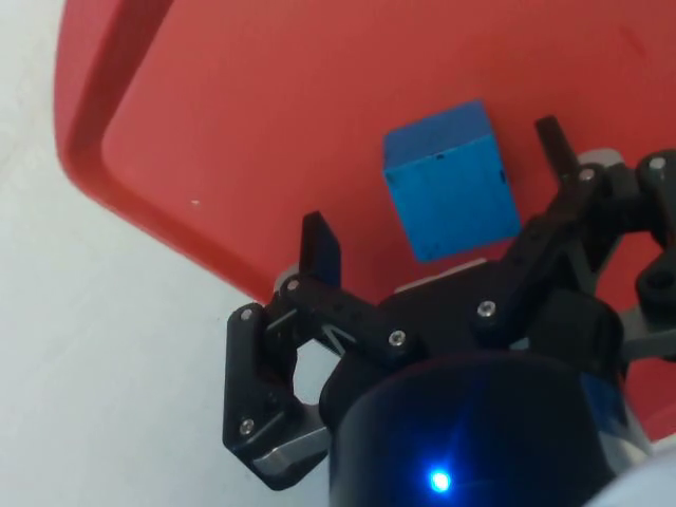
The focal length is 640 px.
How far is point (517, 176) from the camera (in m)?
0.325
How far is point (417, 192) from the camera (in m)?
0.248
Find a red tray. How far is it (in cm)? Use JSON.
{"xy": [217, 120], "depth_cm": 32.5}
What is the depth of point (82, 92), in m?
0.304
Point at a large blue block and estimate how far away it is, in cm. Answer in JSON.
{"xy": [445, 174], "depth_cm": 24.2}
